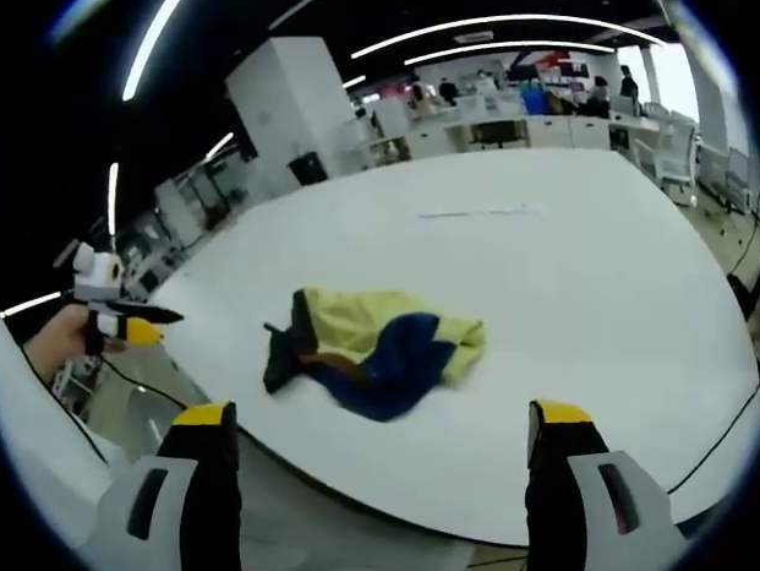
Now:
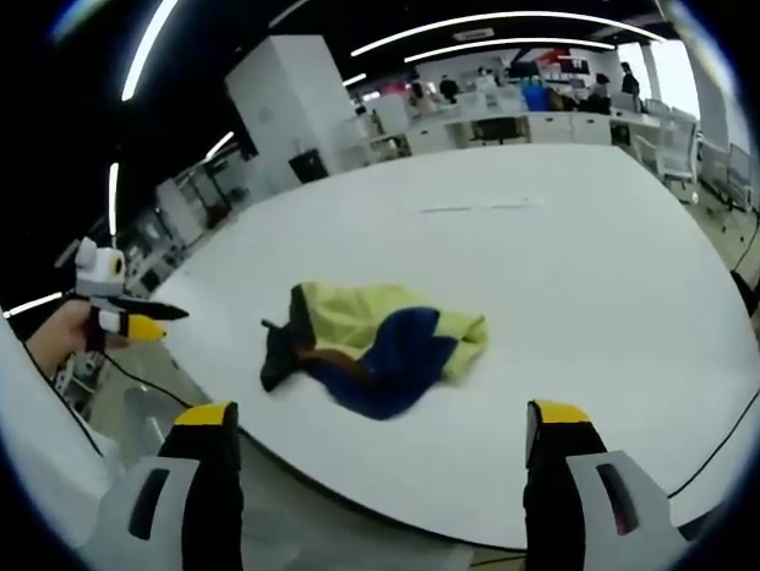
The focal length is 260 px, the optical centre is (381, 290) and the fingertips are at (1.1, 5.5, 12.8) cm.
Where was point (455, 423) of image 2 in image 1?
[455, 424]
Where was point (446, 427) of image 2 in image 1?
[446, 428]
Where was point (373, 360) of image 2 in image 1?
[375, 365]
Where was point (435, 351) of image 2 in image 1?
[434, 355]
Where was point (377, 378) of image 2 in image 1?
[379, 382]
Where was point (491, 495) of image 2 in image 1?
[491, 495]
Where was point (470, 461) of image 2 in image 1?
[470, 461]
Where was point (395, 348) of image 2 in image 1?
[396, 353]
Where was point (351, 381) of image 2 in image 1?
[353, 385]
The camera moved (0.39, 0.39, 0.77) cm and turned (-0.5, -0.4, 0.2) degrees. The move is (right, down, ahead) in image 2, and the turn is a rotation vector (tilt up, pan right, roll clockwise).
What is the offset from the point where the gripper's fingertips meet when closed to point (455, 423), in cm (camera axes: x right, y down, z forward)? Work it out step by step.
In image 1: (455, 424)
Lens distortion: too large to triangulate
Depth: about 22.7 cm
Right of the camera: about 7.4 cm
Down from the camera: about 13.2 cm
Offset = (right, down, depth) - fingertips = (7.4, 13.2, 22.7) - (1.1, 5.5, 12.8) = (6.3, 7.7, 9.9) cm
Between the fingers? no
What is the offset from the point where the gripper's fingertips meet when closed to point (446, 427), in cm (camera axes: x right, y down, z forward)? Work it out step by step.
In image 1: (446, 428)
Lens distortion: too large to triangulate
Depth: about 22.8 cm
Right of the camera: about 6.5 cm
Down from the camera: about 13.6 cm
Offset = (right, down, depth) - fingertips = (6.5, 13.6, 22.8) - (1.1, 5.5, 12.8) = (5.4, 8.1, 10.0) cm
Between the fingers? no
